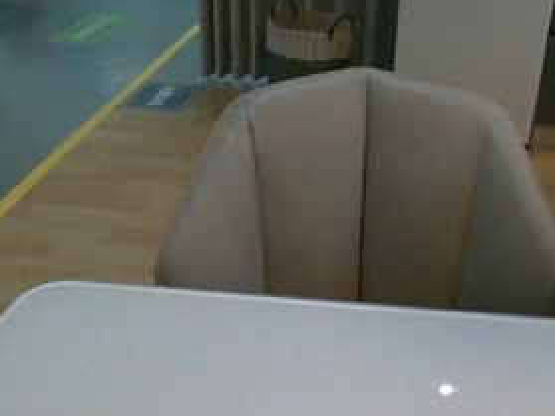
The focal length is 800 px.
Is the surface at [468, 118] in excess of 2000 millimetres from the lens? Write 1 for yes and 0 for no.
0
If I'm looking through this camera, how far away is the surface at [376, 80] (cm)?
92.1 centimetres.
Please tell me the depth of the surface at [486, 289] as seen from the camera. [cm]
Depth: 91.9 centimetres.
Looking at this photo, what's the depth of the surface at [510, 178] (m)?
Around 0.885 metres.
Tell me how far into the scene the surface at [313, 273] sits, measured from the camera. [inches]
Its depth is about 38.1 inches.
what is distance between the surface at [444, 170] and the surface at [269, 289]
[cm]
~25.7 centimetres
